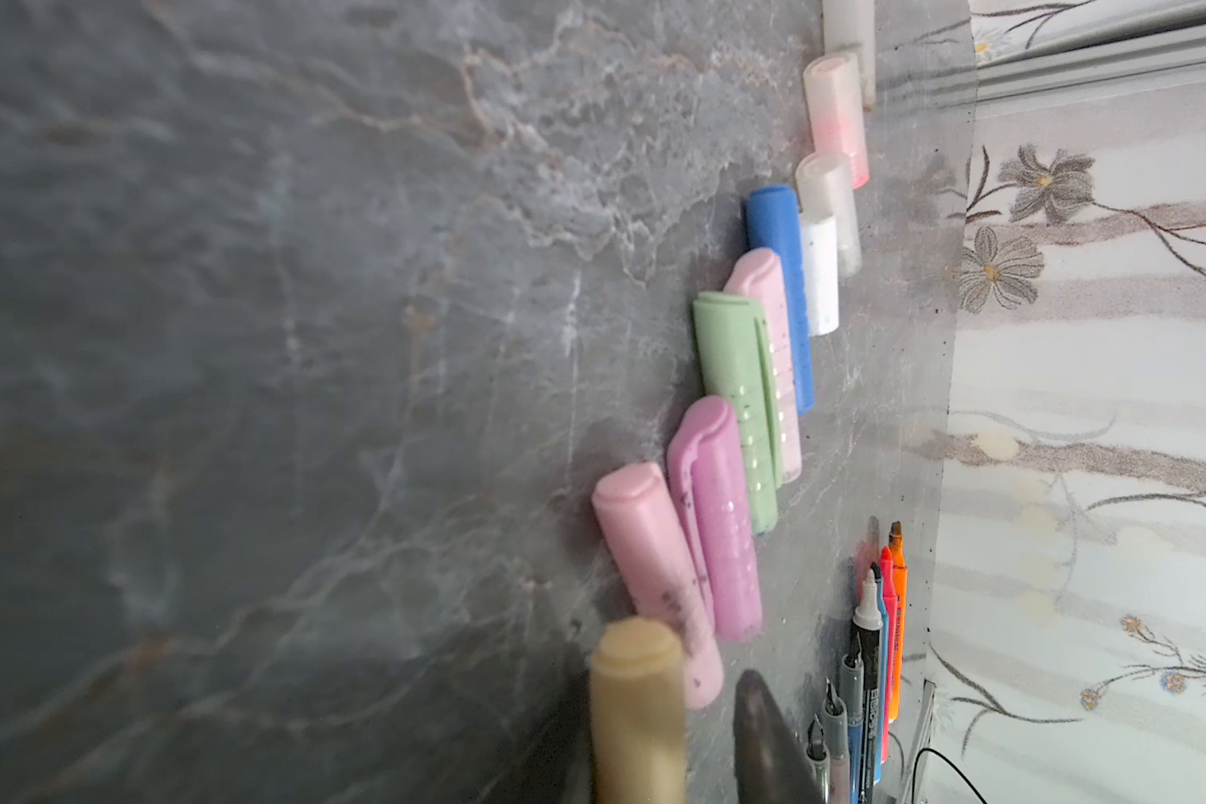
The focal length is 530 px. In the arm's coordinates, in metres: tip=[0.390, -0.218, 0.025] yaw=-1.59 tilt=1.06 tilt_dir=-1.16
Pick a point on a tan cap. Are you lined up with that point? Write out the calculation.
Tan cap: at (638, 741)
Where the gripper would land if lowered vertically: (611, 668)
Error right in the picture ≈ -0.021 m, after correcting for the viewing angle (in raw pixels, the point is right of the landing spot)
Error up in the picture ≈ 0.009 m, after correcting for the viewing angle (in raw pixels, the point is below the landing spot)
Picture right, in the arm's axes = (cos(yaw), sin(yaw)) = (cos(-1.59), sin(-1.59)) = (-0.019, -1.000)
Picture up, in the arm's axes = (-sin(yaw), cos(yaw)) = (1.000, -0.019)
Move = error right × picture right + error up × picture up = -0.021 × (-0.019, -1.000) + 0.009 × (1.000, -0.019) = (0.009, 0.021) m
Goal = tip + move = (0.390, -0.218) + (0.009, 0.021) = (0.399, -0.197) m
Distance to move = √(0.009² + 0.021²) = 0.023 m
Lined up (within 0.02 m)? 0.023 ≥ 0.02, so no
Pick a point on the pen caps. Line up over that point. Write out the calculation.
Pen caps: at (713, 510)
Where the gripper would land if lowered vertically: (611, 668)
Error right in the picture ≈ 0.024 m
Error up in the picture ≈ 0.023 m
Picture right, in the arm's axes = (cos(yaw), sin(yaw)) = (cos(-1.59), sin(-1.59)) = (-0.019, -1.000)
Picture up, in the arm's axes = (-sin(yaw), cos(yaw)) = (1.000, -0.019)
Move = error right × picture right + error up × picture up = 0.024 × (-0.019, -1.000) + 0.023 × (1.000, -0.019) = (0.023, -0.024) m
Goal = tip + move = (0.390, -0.218) + (0.023, -0.024) = (0.413, -0.242) m
Distance to move = √(0.023² + (-0.024)²) = 0.033 m
Lined up before the move (within 0.02 m)? 0.033 ≥ 0.02, so no
